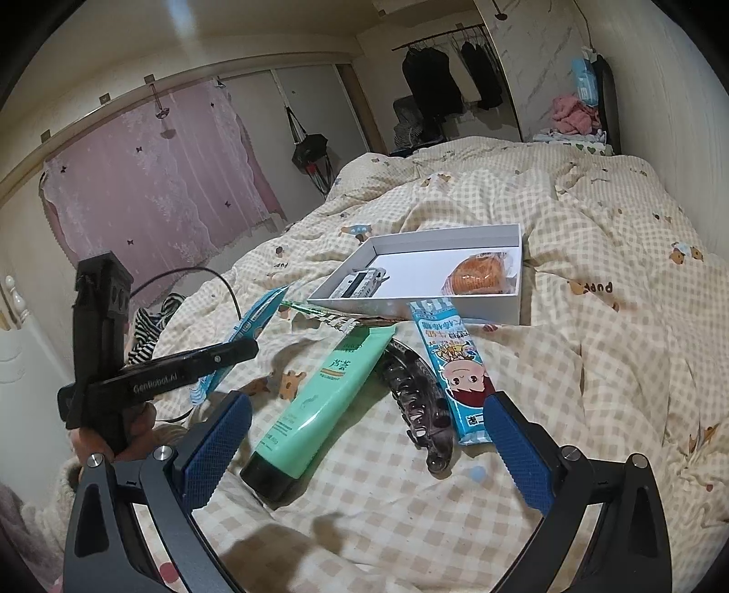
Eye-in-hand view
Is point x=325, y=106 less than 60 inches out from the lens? No.
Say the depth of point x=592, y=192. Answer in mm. Around 480 millimeters.
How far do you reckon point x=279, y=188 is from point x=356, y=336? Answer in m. Just about 1.984 meters.
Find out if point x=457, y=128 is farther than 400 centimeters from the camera No.
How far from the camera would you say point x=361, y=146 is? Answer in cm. 244.3 centimeters.
